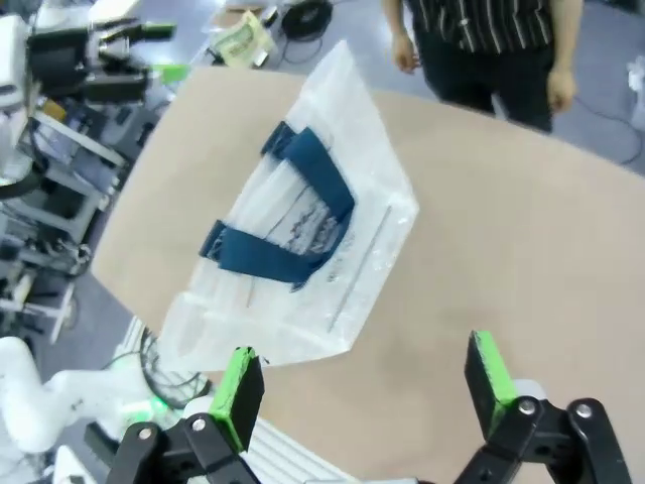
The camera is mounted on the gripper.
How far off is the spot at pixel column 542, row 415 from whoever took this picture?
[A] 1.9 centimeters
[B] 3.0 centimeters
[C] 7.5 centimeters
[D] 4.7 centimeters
[C]

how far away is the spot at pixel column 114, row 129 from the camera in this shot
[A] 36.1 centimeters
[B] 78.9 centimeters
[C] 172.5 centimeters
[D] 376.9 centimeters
[C]

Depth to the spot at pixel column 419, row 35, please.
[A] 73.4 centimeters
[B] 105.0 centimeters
[A]

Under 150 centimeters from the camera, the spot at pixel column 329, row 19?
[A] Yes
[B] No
[B]

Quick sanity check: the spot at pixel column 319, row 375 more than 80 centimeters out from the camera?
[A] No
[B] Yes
[A]

